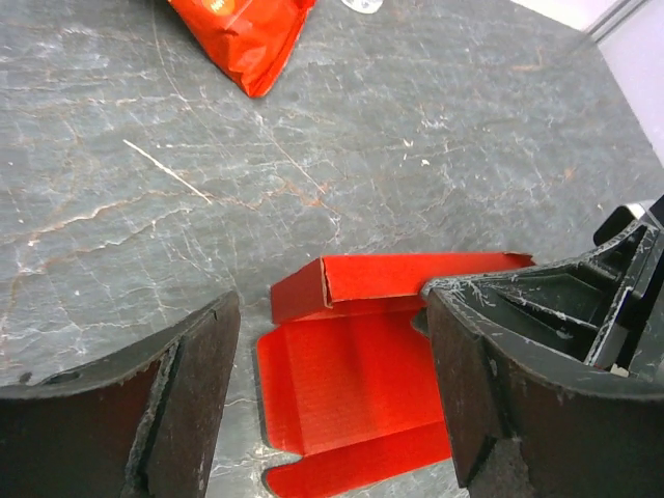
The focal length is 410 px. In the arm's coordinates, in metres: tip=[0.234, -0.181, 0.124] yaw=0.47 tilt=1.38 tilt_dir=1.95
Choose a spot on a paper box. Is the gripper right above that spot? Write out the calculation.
Paper box: at (353, 375)
Spot straight below the gripper: (251, 367)
Error right in the image ≈ 0.068 m
Error up in the image ≈ 0.000 m
Image right, in the arm's axes = (cos(yaw), sin(yaw)) = (cos(0.47), sin(0.47)) = (0.892, 0.453)
Image up, in the arm's axes = (-sin(yaw), cos(yaw)) = (-0.453, 0.892)
Move = error right × image right + error up × image up = 0.068 × (0.892, 0.453) + 0.000 × (-0.453, 0.892) = (0.061, 0.031) m
Target = tip + move = (0.234, -0.181) + (0.061, 0.031) = (0.295, -0.150) m
Distance to move = √(0.061² + 0.031²) = 0.068 m
Lined up (within 0.02 m)? 0.068 ≥ 0.02, so no
